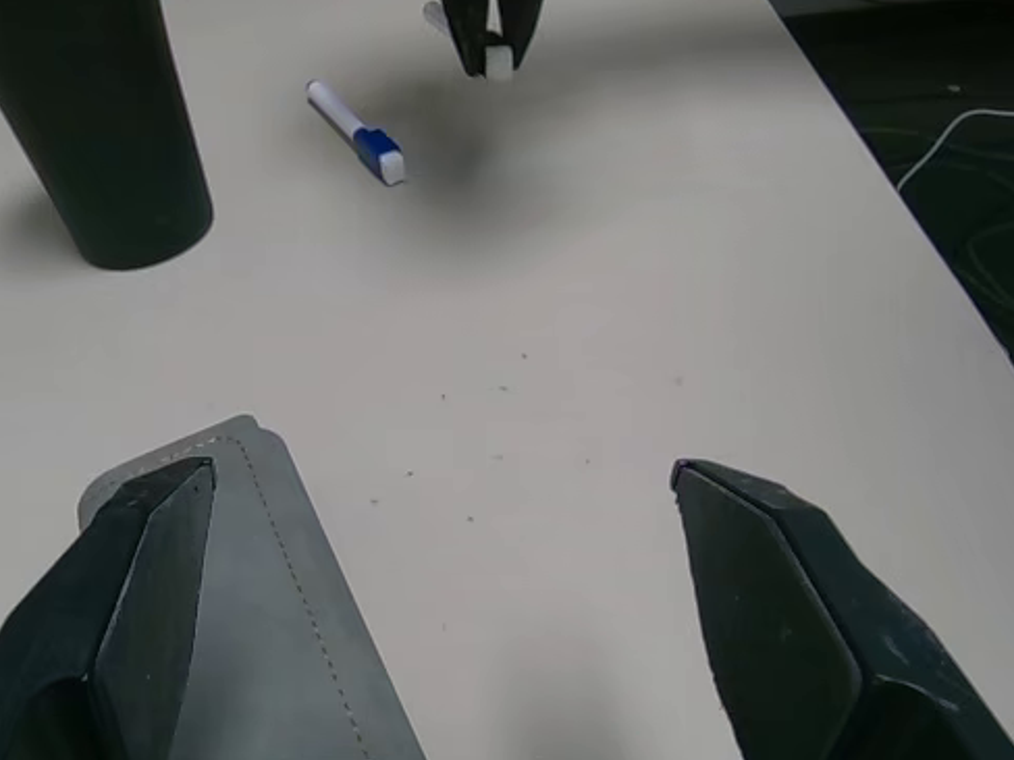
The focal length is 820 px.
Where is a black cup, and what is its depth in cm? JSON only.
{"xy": [77, 106], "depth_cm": 28.3}
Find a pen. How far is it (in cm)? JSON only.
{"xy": [350, 129], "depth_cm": 38.7}
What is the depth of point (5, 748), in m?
0.071
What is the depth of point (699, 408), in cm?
23.7
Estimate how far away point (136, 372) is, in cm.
29.2
